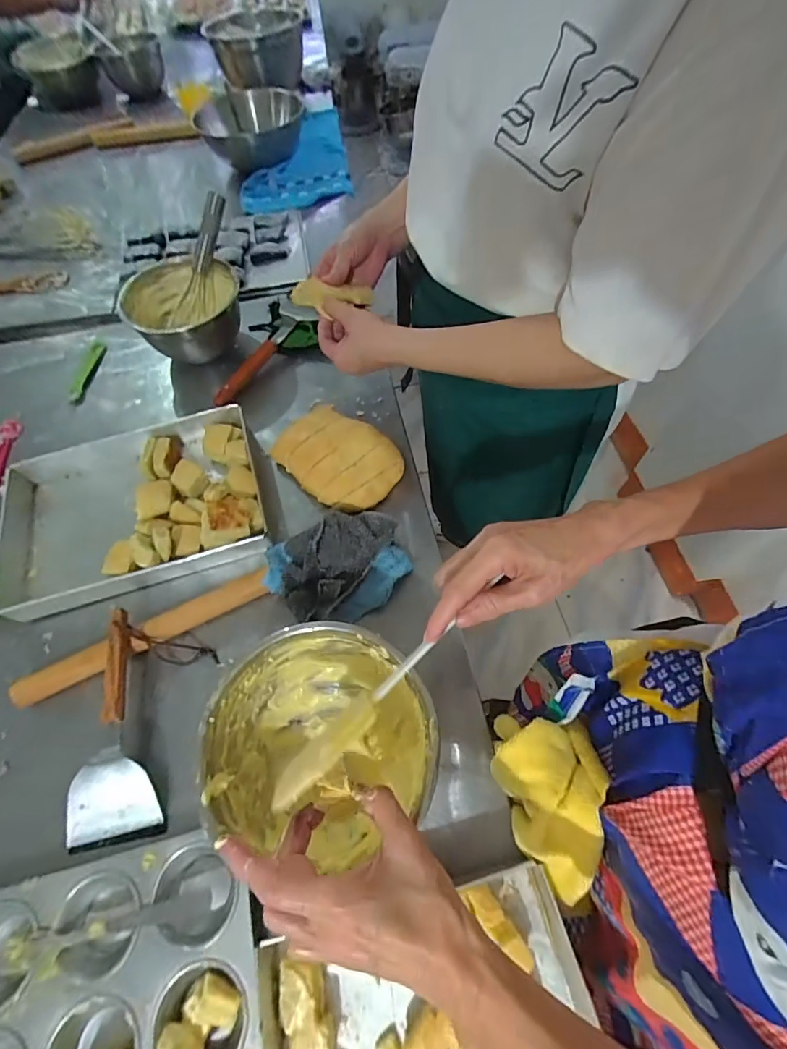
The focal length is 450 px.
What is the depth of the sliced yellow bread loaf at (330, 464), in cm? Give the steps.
Edges: (291, 423), (383, 500)
Real size ≈ 15.8 cm
Apparent size = sqrt((383 - 291)^2 + (500 - 423)^2) = 120 px
Depth = focal length * real size / apparent size = 450 * 15.8 / 120 = 59.2 cm
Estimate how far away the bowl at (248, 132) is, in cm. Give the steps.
Edges: (192, 121), (302, 121)
Real size ≈ 24.5 cm
Apparent size = 302 - 192 = 110 px
Depth = focal length * real size / apparent size = 450 * 24.5 / 110 = 100.2 cm
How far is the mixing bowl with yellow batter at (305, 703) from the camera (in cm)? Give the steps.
Edges: (325, 624), (325, 871)
Real size ≈ 22.5 cm
Apparent size = 871 - 624 = 247 px
Depth = focal length * real size / apparent size = 450 * 22.5 / 247 = 41.0 cm
